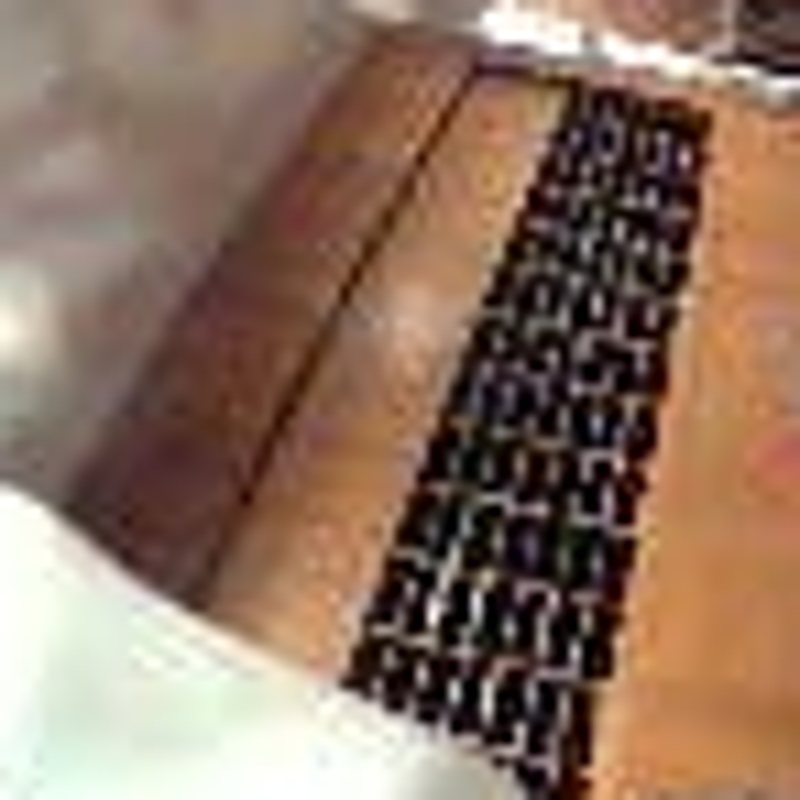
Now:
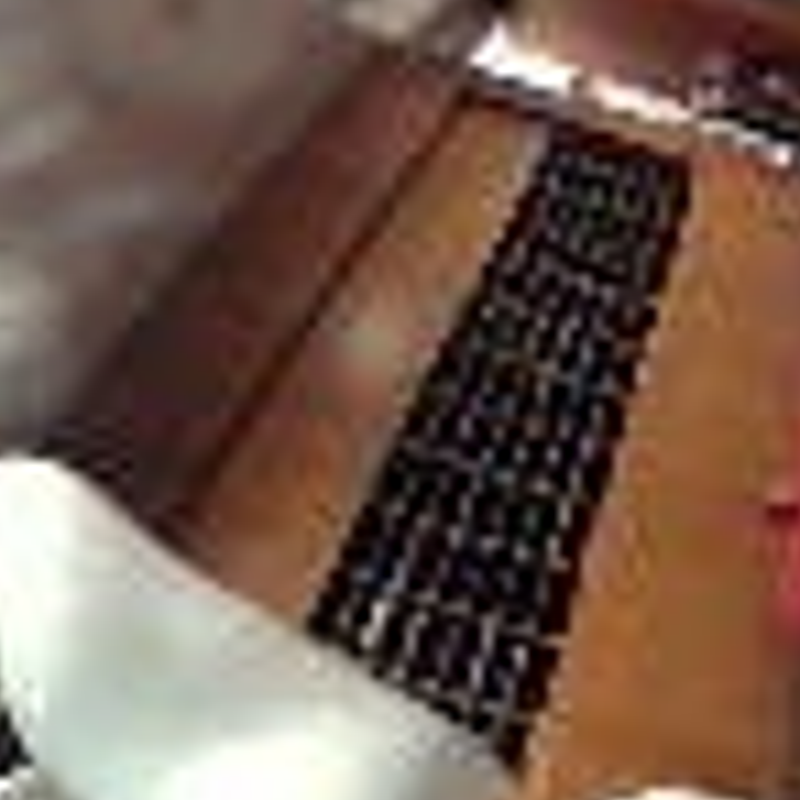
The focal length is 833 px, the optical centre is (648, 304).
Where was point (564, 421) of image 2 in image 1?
[605, 381]
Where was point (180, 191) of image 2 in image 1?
[191, 194]
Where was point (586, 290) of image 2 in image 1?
[614, 247]
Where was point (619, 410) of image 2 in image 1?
[659, 366]
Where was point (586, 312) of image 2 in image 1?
[616, 269]
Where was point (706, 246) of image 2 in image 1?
[730, 192]
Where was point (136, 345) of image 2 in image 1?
[163, 355]
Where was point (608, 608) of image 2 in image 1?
[667, 576]
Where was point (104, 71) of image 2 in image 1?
[106, 82]
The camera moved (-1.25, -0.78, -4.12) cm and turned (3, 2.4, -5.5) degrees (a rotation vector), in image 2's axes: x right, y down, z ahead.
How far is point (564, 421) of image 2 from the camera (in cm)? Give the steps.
Match in image 1: (605, 381)
Lens distortion: small
With the camera's turn undone = (605, 381) rotated by (-3, -2.4, 5.5) degrees = (560, 419)
Parallax in x = 560 − 564 = -4 px, too small to triangulate
Depth ≈ 411.5 cm
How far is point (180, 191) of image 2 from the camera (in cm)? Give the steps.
Match in image 1: (191, 194)
Lens distortion: too large to triangulate
Depth ≈ 352.3 cm
